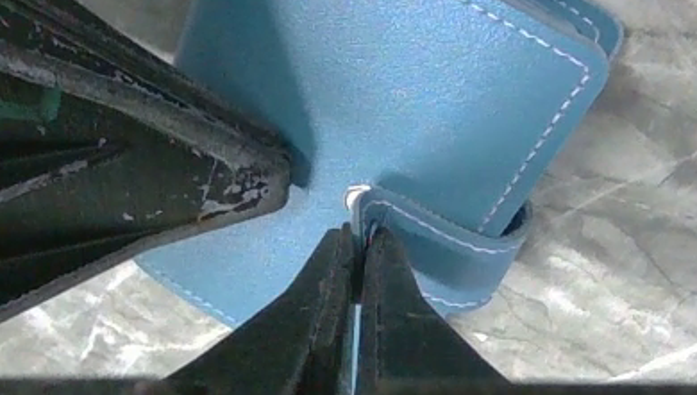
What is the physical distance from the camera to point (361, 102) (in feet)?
0.464

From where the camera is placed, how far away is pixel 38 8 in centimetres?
11.6

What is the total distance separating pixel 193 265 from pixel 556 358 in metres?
0.086

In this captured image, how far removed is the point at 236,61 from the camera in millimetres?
149

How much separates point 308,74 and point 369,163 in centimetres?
2.0

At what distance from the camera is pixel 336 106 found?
14.4 centimetres

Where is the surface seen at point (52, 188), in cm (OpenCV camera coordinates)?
(-4.8, -0.2, 12.9)

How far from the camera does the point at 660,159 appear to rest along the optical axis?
14.5 centimetres

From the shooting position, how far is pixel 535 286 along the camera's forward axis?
0.563ft

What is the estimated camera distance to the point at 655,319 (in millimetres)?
164

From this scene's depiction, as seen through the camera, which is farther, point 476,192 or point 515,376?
point 515,376

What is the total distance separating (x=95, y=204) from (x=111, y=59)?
0.027m

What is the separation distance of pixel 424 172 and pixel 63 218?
0.063 meters

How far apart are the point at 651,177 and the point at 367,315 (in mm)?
76

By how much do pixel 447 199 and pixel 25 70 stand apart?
74 mm

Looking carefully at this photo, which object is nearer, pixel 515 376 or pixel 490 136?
pixel 490 136

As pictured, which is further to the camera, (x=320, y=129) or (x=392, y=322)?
(x=320, y=129)

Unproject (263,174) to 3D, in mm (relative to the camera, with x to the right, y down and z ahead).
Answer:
(-16, -4, 146)

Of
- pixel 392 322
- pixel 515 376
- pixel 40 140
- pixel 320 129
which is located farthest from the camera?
pixel 515 376

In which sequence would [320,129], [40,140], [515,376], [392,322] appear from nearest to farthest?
[392,322]
[40,140]
[320,129]
[515,376]

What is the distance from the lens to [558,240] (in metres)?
0.164

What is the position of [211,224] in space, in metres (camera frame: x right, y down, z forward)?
(-0.025, 0.005, 0.148)

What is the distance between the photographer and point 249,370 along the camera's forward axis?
8.2 centimetres
